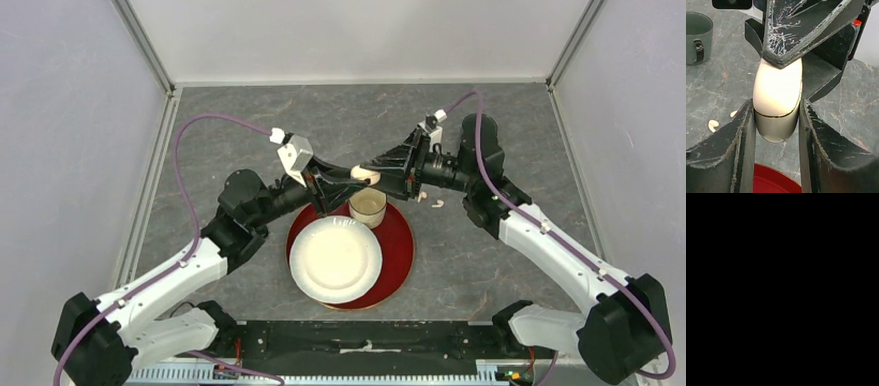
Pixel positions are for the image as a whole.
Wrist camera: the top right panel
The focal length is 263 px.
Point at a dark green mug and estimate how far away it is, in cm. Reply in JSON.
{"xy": [691, 38], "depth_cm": 52.6}
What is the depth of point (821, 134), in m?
0.096
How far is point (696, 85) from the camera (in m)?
0.548
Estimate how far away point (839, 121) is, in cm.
55.8
